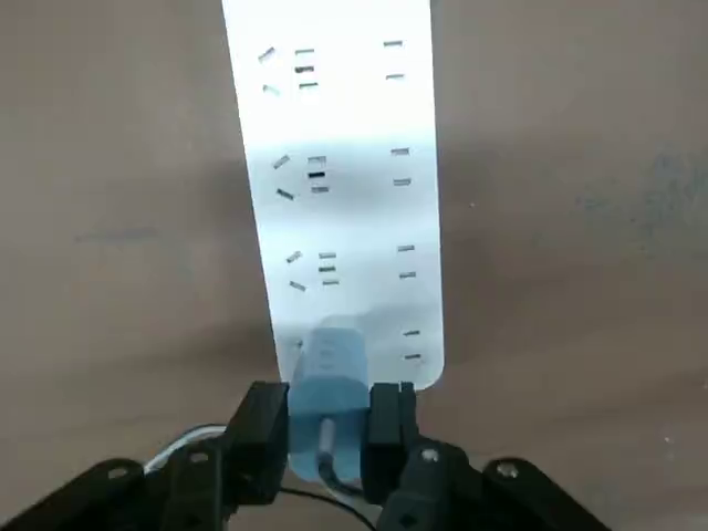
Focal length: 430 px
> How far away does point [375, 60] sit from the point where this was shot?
roughly 17.1 cm
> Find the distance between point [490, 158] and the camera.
roughly 20.4 cm
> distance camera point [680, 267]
roughly 22.3 cm
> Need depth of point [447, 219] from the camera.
roughly 21.1 cm
